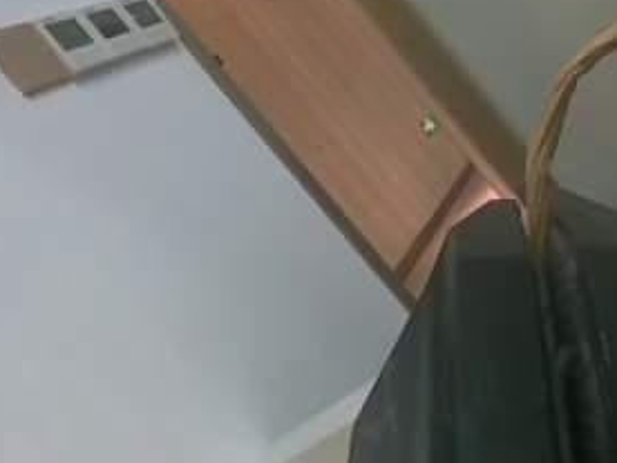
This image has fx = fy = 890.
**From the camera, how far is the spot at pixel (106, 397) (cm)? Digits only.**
94.3

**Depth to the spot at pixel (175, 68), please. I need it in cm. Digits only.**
132.1

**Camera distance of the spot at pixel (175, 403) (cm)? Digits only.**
99.5

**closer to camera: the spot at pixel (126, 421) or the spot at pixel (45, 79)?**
spot at pixel (126, 421)

